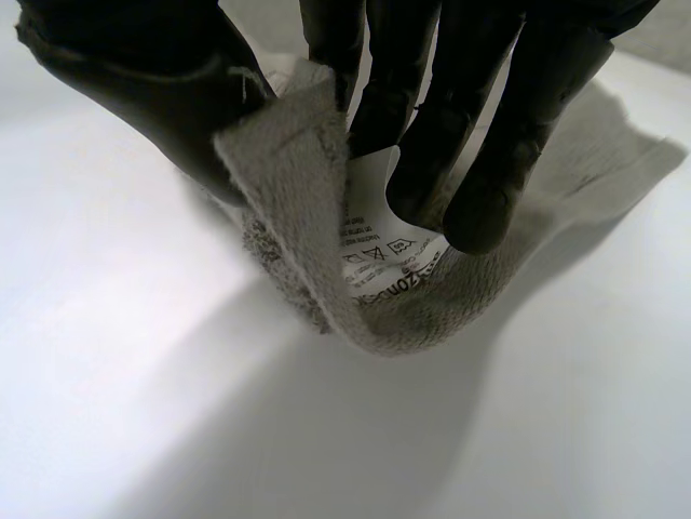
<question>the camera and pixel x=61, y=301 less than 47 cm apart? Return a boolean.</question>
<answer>true</answer>
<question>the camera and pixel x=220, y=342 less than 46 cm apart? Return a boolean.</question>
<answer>true</answer>
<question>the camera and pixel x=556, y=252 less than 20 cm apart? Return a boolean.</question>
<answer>false</answer>
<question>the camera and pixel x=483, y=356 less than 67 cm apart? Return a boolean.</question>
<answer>true</answer>
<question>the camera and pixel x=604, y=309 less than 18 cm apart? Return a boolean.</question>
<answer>false</answer>
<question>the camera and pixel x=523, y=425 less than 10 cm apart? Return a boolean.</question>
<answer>false</answer>
